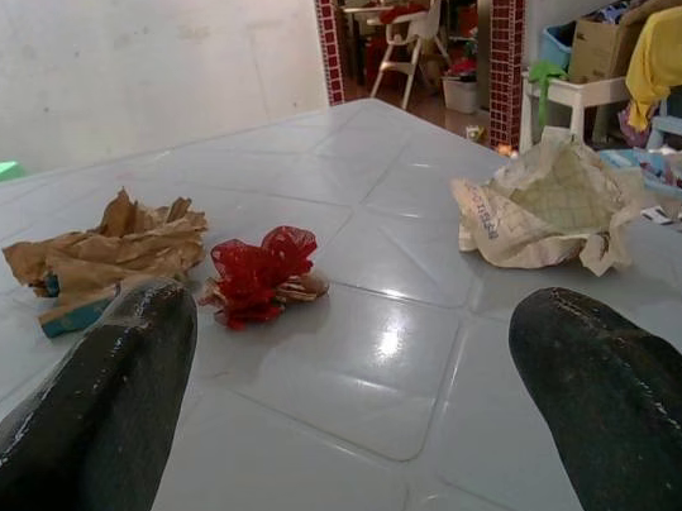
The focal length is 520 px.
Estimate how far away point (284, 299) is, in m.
0.313
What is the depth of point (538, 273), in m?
0.316
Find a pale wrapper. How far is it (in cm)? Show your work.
Location: (557, 206)
Opposite edges: (452, 191), (643, 207)
Apparent size = √((643 − 452)² + (207 − 191)²) = 192 px
Actual size ≈ 11.0 cm
Distance = focal length × actual size / apparent size = 520 × 11.0 / 192 = 29.8 cm
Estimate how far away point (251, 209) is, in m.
0.484
